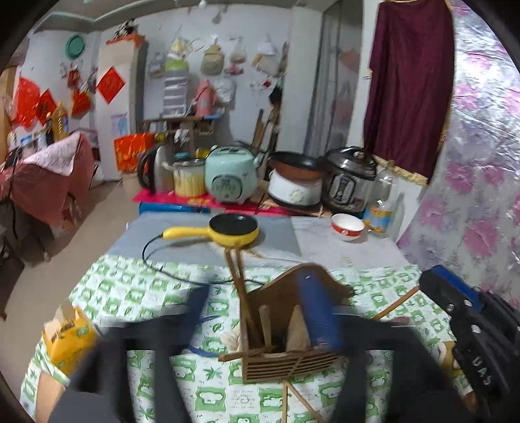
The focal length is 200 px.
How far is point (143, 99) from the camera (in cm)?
172.2
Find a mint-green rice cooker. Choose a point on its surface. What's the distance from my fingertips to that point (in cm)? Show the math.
Where the fingertips would meet: at (260, 274), depth ≈ 13.1 cm
Mint-green rice cooker: at (229, 174), depth ≈ 70.8 cm
Forward = object depth − fingertip depth = 70.8 − 13.1 = 57.7 cm
Right of the fingertips ≈ -11.4 cm
Down from the fingertips ≈ -20.8 cm
Distance = √(forward² + right² + down²) = √(57.7² + (-11.4)² + (-20.8)²) = 62.4 cm
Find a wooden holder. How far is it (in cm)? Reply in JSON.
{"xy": [283, 327], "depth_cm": 24.7}
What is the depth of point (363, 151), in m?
0.769
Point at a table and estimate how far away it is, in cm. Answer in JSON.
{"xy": [136, 292], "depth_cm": 35.9}
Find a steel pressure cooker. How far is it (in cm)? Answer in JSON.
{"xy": [350, 180], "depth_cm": 73.9}
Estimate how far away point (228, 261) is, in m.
0.189
